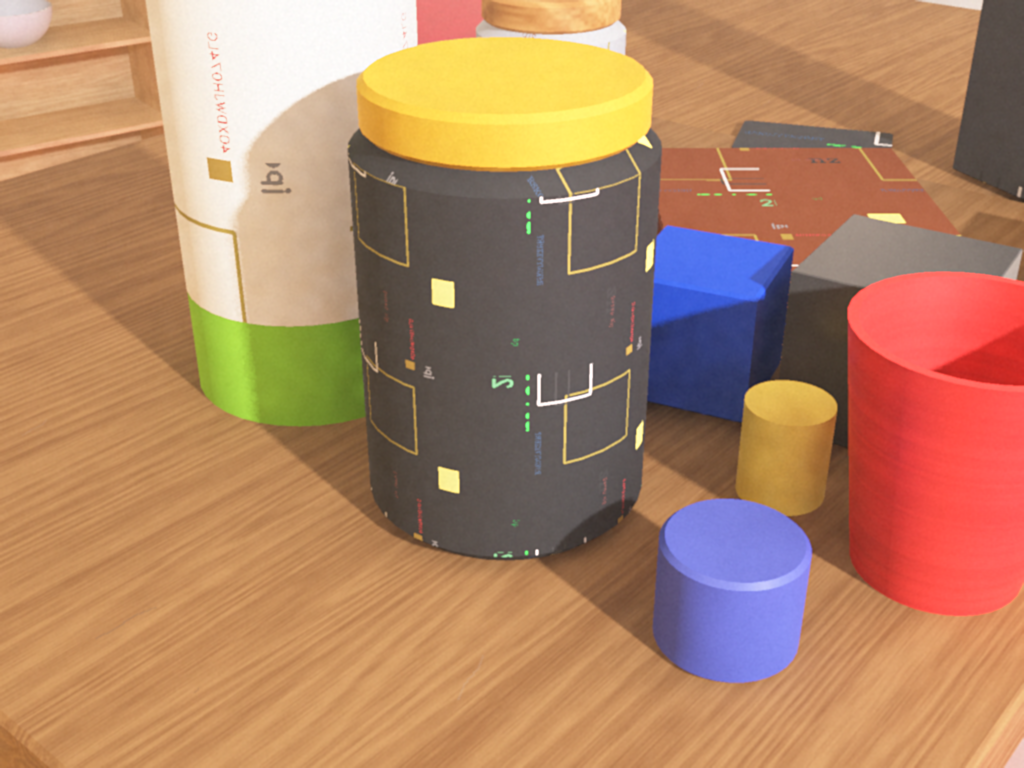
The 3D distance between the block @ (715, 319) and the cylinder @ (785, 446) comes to six centimetres.
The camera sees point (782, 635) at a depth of thirty-two centimetres.
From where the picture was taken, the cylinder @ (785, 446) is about thirty-eight centimetres away.
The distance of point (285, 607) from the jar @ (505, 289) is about eleven centimetres.
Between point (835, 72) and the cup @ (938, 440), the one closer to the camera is the cup @ (938, 440).
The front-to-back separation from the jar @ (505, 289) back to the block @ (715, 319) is ten centimetres.
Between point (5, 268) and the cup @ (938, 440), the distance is forty-two centimetres.
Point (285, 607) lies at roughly thirty-six centimetres from the camera.
